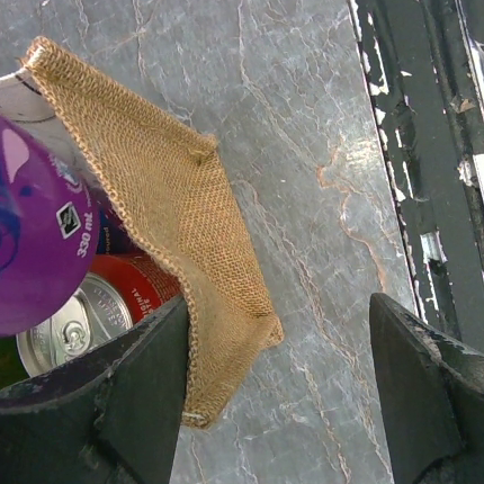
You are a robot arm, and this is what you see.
<question>how much further forward from the jaw tips to the red can @ (x=135, y=275)
In mm, please.</question>
<answer>31</answer>
<question>How much distance separates the camera from the purple can @ (x=9, y=221), in mm?</question>
<answer>114</answer>
<question>Could you tell me how far to the left or right the red can @ (x=135, y=275) is from the fingers, in mm?</question>
<answer>left 63</answer>
<question>Identify whether the purple can @ (x=9, y=221) is left or right of the gripper in the image.</question>
<answer>left</answer>
